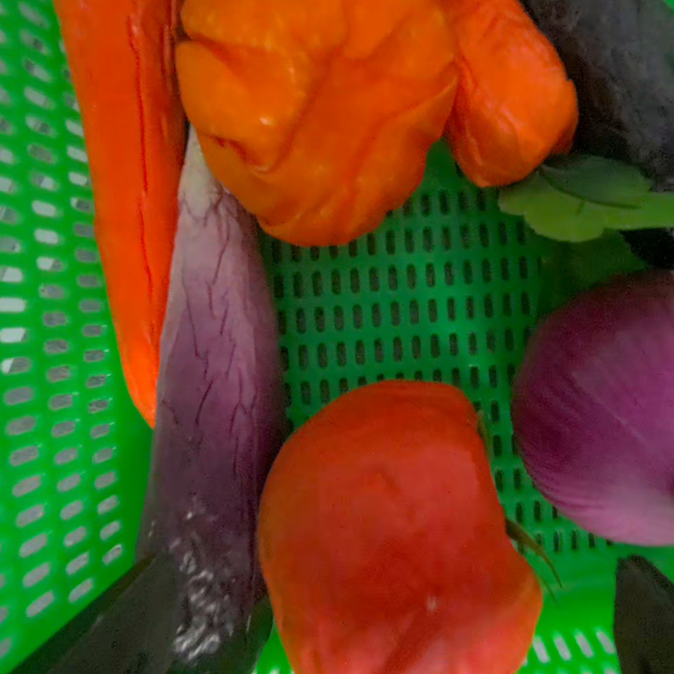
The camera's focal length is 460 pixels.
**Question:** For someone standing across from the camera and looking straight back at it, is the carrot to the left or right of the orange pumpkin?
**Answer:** right

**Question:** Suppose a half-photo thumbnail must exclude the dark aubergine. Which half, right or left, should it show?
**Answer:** left

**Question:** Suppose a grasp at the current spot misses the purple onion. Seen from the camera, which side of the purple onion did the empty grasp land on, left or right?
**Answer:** left

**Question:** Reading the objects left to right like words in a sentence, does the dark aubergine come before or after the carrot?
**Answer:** after

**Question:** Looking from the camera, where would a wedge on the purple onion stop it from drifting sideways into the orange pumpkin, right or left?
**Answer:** left

